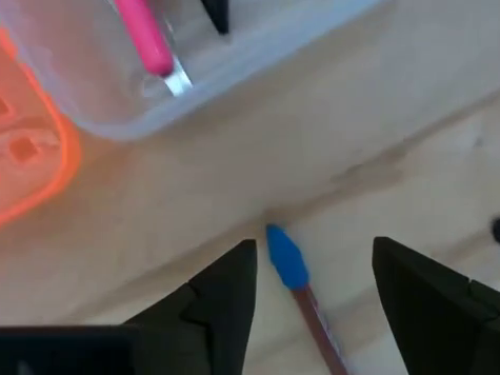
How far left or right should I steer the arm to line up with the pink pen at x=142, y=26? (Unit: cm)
left by 4.9 centimeters
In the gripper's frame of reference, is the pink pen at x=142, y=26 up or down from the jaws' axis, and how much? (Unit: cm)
up by 6.6 centimeters
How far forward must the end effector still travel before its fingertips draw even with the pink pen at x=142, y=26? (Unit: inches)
approx. 0.3 inches
